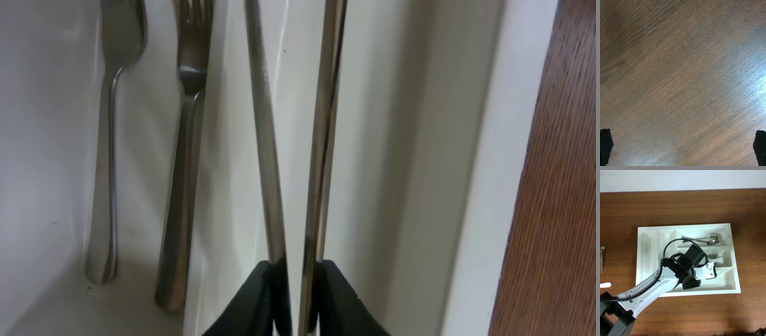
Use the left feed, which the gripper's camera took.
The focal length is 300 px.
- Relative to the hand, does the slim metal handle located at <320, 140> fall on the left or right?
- Right
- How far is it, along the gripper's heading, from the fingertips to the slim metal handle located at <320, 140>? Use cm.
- 8 centimeters
